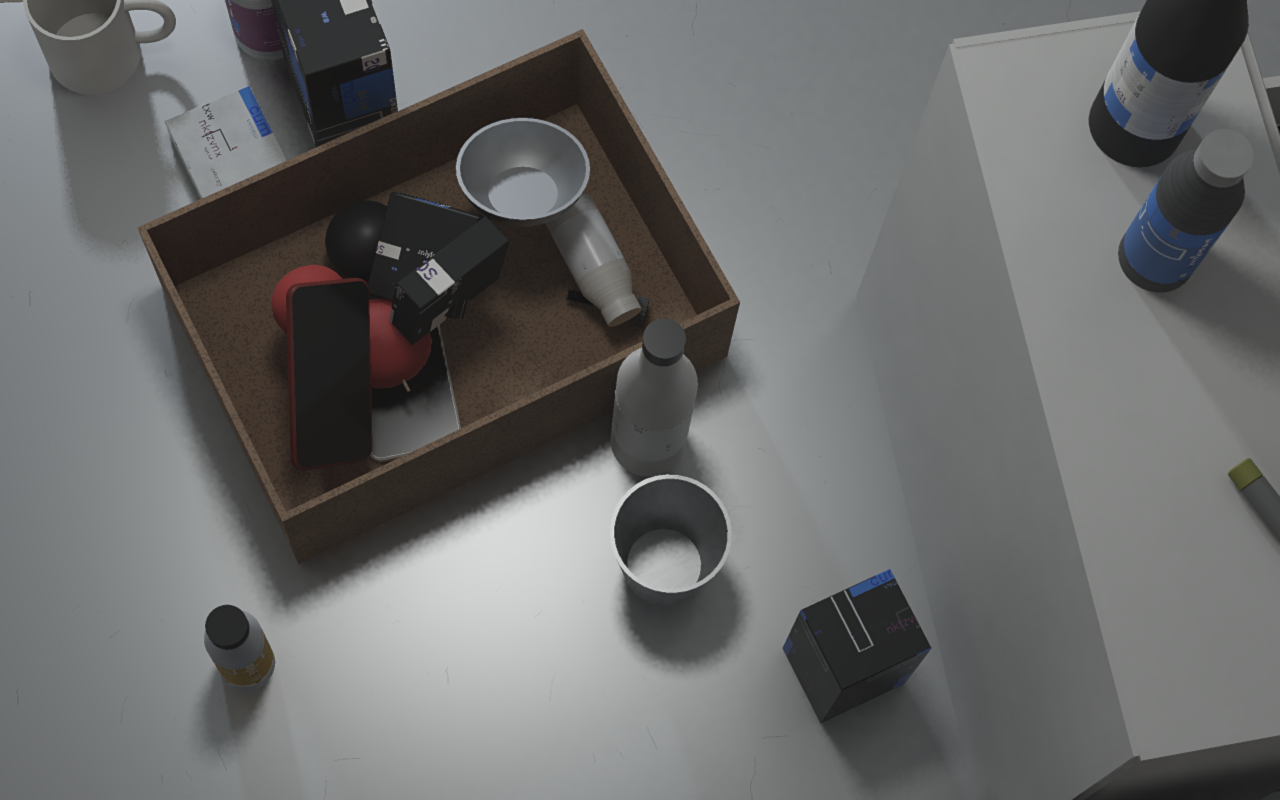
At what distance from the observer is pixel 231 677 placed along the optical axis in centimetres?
165.7

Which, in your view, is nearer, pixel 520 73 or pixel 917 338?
pixel 917 338

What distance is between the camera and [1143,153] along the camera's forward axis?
1.38 meters

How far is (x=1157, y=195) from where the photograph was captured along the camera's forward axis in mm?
1294

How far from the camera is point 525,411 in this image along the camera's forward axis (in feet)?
5.49

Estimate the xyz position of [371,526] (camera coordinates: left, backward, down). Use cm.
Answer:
(20.9, -174.0, 9.9)

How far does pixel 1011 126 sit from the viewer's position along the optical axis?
140.7cm

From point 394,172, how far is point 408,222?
115mm

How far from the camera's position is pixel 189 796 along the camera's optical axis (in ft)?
5.48

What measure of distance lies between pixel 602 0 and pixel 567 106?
10.9 cm

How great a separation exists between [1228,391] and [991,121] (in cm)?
22.4

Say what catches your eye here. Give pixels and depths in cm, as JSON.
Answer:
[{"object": "bottle", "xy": [1186, 212], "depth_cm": 127.4}, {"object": "bowl", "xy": [522, 171], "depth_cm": 176.2}]

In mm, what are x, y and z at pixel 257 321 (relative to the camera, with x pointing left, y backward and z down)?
(307, -1795, -63)

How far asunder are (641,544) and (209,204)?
1.390 feet

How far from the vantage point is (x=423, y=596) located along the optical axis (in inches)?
68.11

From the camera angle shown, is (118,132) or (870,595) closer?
(870,595)

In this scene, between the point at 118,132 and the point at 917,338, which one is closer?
the point at 917,338

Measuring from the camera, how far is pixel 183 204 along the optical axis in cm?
182.8
